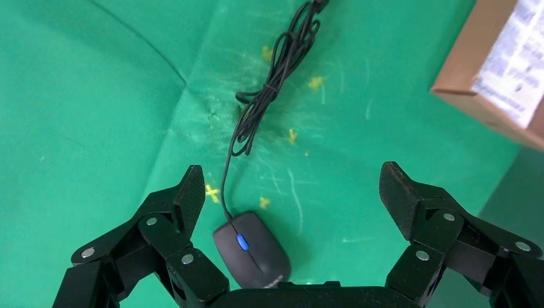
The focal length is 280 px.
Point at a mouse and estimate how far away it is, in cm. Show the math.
Pixel: (251, 251)
Edges: (228, 269), (275, 237)
Apparent size = √((275 − 228)² + (269 − 237)²) = 57 px
Actual size ≈ 6.1 cm
Depth = focal length × actual size ÷ apparent size = 280 × 6.1 ÷ 57 = 30.0 cm
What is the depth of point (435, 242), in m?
0.09
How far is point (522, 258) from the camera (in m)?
0.08
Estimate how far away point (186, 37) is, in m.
0.24
